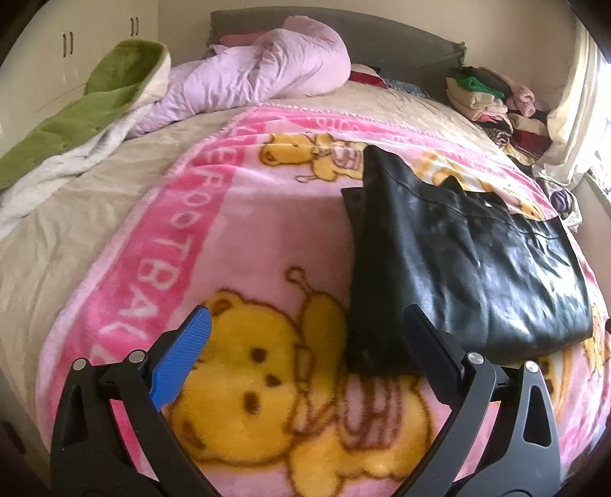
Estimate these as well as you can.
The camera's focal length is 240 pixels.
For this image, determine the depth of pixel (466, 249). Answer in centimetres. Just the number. 20.0
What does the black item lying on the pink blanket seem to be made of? It seems to be made of leather or a leather-like material.
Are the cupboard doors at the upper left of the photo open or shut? The cupboard doors are shut.
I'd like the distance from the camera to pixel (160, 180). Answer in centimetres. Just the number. 30.9
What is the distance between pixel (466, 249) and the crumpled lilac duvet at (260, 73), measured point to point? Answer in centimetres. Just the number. 73.9
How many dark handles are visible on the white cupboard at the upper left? Four dark handles are visible on the cupboard.
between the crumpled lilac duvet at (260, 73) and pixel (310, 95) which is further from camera pixel (310, 95)
